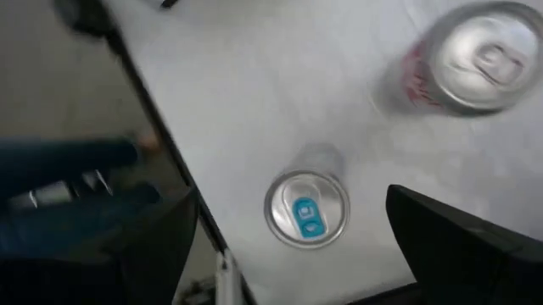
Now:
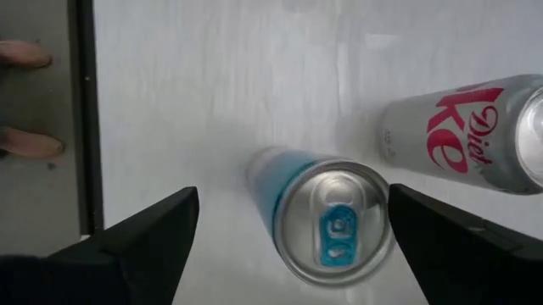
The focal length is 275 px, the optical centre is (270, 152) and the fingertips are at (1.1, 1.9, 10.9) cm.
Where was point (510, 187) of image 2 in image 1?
[458, 111]
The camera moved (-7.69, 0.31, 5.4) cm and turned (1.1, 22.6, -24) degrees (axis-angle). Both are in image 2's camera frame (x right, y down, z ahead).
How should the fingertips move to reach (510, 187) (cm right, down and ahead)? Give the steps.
Same point in image 1: (458, 111)
Lens distortion: small
Without the rotation = (458, 111) rotated by (-1.1, -22.6, 24) degrees = (329, 169)
Disparity in x = 329 − 510 = -181 px
Pixels from centre = 329 − 270 = 59 px
Depth = (focal length × move right − pixels from centre × move ahead) ÷ disparity = (275 × (-7.69) − 59 × 5.4) ÷ (-181) = (-2114.75 − 318.6) ÷ (-181) = -2433.35 ÷ (-181) = 13.4 cm
Right of the camera ≈ 11.9 cm
Down from the camera ≈ 1.7 cm
Offset = (right, down, depth) − fingertips = (11.9, 1.7, 13.4) − (1.1, 1.9, 10.9) = (10.8, -0.2, 2.5) cm
Between the fingers? no
